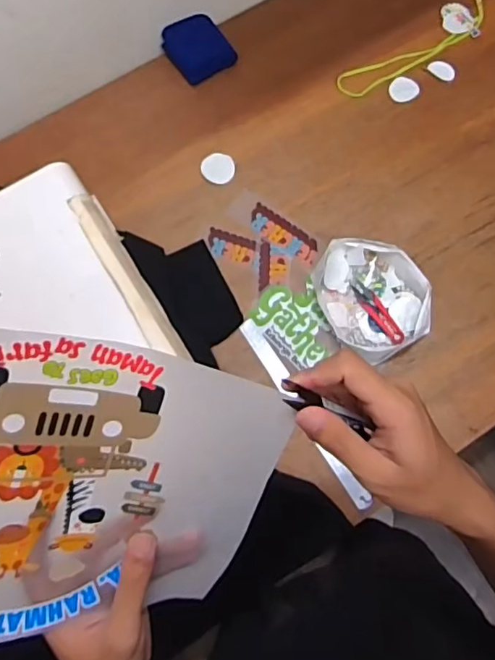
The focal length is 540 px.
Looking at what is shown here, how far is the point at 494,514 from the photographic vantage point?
341 millimetres

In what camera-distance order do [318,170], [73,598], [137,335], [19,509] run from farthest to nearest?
[318,170]
[137,335]
[73,598]
[19,509]

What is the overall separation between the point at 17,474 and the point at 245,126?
32.75 inches

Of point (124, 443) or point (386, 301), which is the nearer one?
point (124, 443)

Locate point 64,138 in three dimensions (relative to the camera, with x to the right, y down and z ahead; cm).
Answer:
(-34.5, -36.4, 101.5)

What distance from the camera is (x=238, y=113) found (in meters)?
0.999

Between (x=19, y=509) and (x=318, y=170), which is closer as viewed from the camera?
(x=19, y=509)

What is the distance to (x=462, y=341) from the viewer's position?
2.805 ft

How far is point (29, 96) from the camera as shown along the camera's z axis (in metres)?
0.996

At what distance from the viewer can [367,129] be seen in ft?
3.158

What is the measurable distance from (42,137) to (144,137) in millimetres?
195

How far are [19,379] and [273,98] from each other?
0.873 meters

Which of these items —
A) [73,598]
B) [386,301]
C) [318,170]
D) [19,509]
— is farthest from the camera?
[318,170]

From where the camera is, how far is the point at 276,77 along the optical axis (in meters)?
1.007

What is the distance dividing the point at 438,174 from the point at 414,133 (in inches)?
3.68

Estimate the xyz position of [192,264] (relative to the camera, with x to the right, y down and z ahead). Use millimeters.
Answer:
(-91, -111, 904)

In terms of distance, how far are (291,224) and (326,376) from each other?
64.2 cm

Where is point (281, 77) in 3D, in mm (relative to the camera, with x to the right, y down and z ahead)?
(66, -488, 1006)

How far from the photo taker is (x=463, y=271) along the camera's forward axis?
2.890ft

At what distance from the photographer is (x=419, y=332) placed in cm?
82.5

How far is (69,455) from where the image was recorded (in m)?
0.316

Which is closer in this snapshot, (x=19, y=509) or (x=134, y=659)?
(x=19, y=509)

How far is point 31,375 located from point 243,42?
3.110 ft
